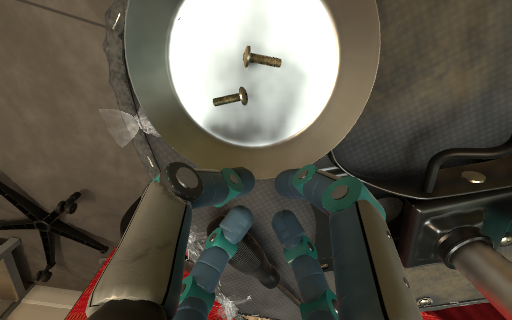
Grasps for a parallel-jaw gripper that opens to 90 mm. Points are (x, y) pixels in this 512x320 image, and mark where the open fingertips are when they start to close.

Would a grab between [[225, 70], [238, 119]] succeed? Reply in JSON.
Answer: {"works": true}

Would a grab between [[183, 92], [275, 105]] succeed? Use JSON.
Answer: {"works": true}

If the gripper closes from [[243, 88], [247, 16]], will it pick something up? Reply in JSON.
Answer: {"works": false, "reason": "blocked"}

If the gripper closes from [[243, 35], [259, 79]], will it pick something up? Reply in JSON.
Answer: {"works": true}

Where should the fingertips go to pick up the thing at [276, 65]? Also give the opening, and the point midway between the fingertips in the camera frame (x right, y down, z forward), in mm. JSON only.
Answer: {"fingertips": [[261, 82], [263, 25]], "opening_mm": 34, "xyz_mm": [4, -70, 144]}

